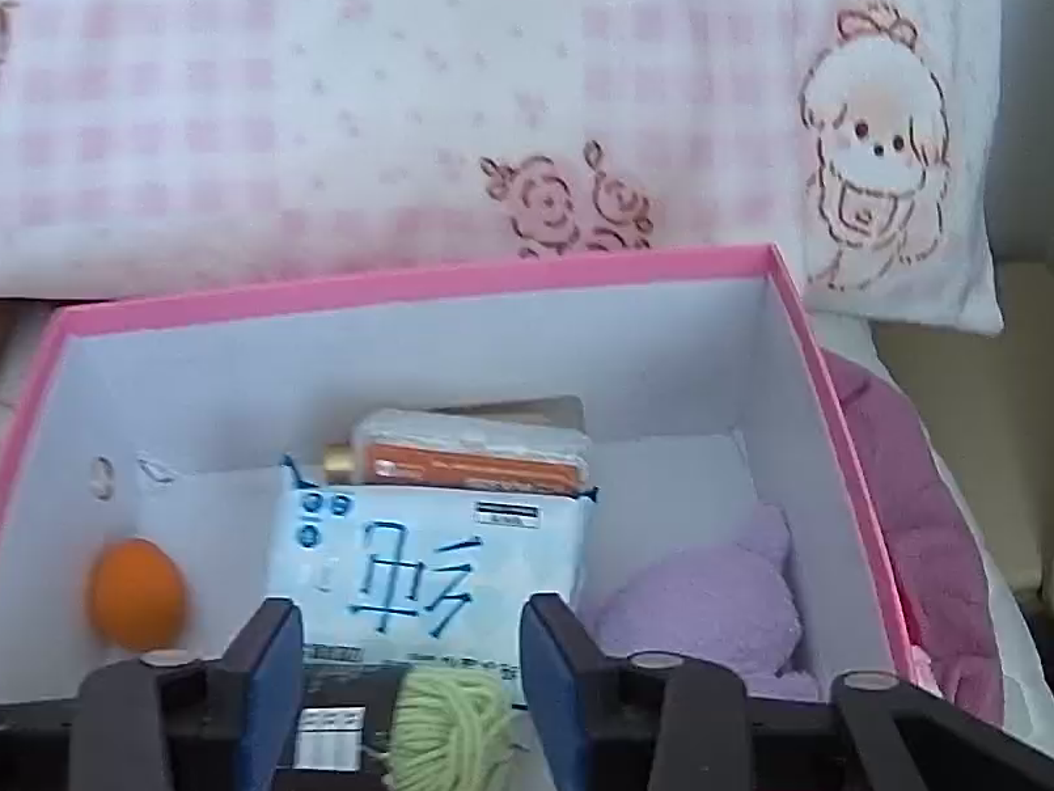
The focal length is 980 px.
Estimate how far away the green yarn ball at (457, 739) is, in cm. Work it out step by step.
Physical span ≈ 3.7 cm
Opposite edges: (389, 739), (513, 739)
Span in pixels = 513 − 389 = 124 px
Distance = focal length × physical span ÷ span in pixels = 980 × 3.7 ÷ 124 = 29.2 cm
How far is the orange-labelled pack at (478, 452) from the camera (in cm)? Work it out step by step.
Physical span ≈ 8.8 cm
Opposite edges: (352, 444), (589, 460)
Span in pixels = √((589 − 352)² + (460 − 444)²) = 238 px
Distance = focal length × physical span ÷ span in pixels = 980 × 8.8 ÷ 238 = 36.2 cm
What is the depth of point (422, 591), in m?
0.336
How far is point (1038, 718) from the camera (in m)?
0.317
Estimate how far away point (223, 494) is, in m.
0.439
